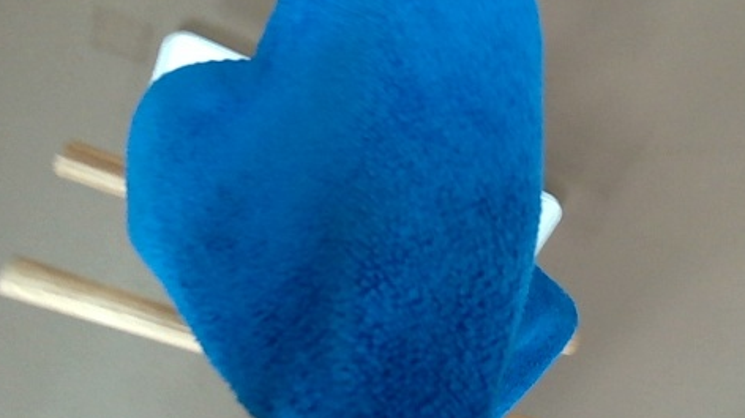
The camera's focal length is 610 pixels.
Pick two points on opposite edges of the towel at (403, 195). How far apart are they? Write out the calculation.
Physical span ≈ 10.6 cm
Edges: (205, 352), (542, 87)
Span in pixels = √((542 - 205)² + (352 - 87)²) = 429 px
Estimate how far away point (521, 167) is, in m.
0.152
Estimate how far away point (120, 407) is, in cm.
44.1
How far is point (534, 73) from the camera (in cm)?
16.7
